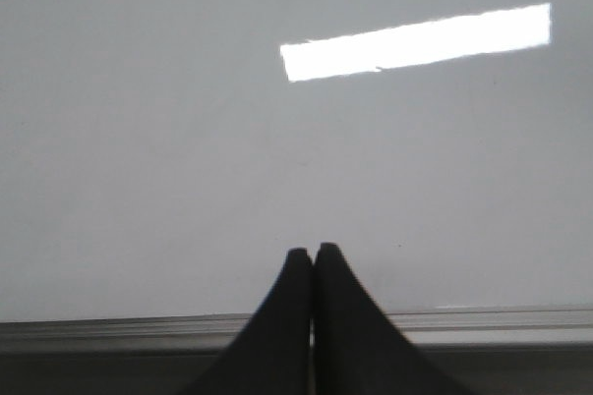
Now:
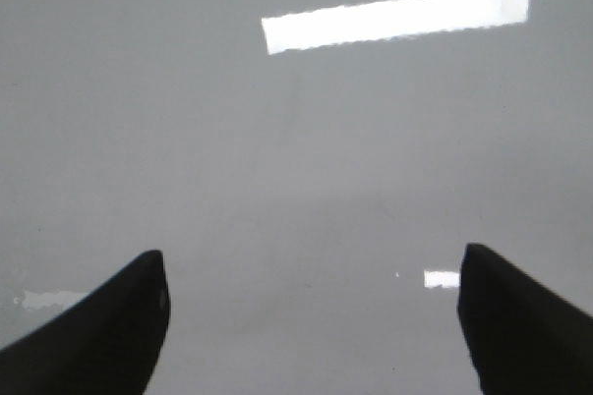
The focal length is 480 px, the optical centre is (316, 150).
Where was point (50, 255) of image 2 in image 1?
[35, 147]
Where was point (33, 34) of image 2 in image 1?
out of view
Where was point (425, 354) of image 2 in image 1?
[438, 232]
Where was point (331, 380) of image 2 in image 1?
hidden
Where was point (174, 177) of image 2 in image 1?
[166, 64]
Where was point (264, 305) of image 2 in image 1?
[258, 187]
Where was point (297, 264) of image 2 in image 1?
[294, 144]
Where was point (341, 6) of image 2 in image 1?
out of view
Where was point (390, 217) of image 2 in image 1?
[396, 90]
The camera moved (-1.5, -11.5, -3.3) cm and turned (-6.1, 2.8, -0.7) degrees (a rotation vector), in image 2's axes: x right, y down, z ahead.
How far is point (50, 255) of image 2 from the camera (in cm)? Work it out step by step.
In image 1: (35, 147)
Lens distortion: small
Corrected for the turn = (35, 147) rotated by (6.1, -2.8, 0.7) degrees = (1, 91)
Parallax in y = 91 - 255 = -164 px
Pixels from centre = 91 - 150 = -59 px
Depth = (focal length * move down - pixels from centre * move ahead) / parallax = (480 * (-11.5) - (-59) * (-3.3)) / (-164) = (-5520 - 194.7) / (-164) = -5714.7 / (-164) = 34.8 cm
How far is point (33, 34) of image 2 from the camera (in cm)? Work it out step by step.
In image 1: out of view, so can't triangulate
Depth by eye: about 38.7 cm
